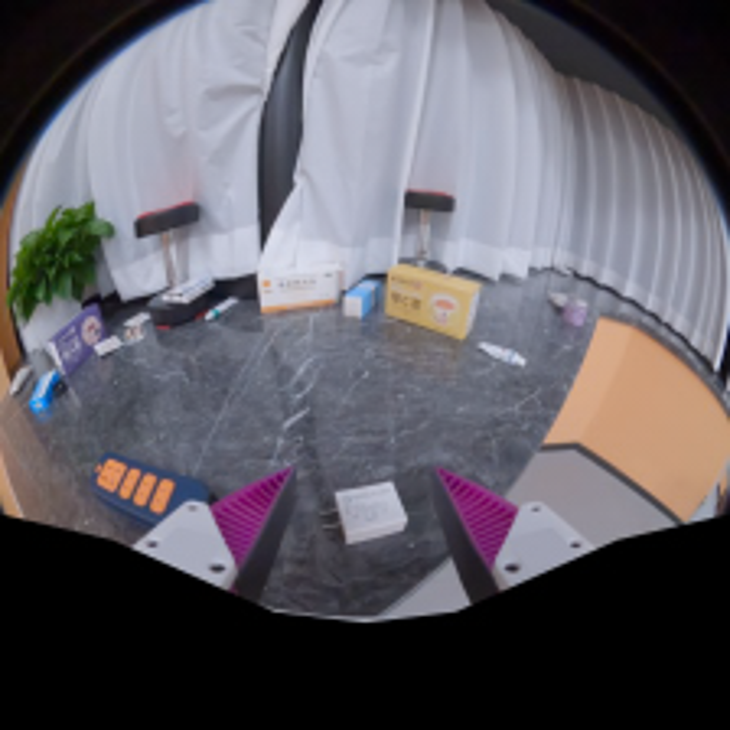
Query: Tell me how wide the cardboard box seen at (x=431, y=301) is. Measure in inches.
Result: I'd put it at 3.9 inches.
Query: Tell me how far into the scene the cardboard box seen at (x=431, y=301) sits, measured from the camera. Measure in inches.
Result: Somewhere near 20.2 inches.
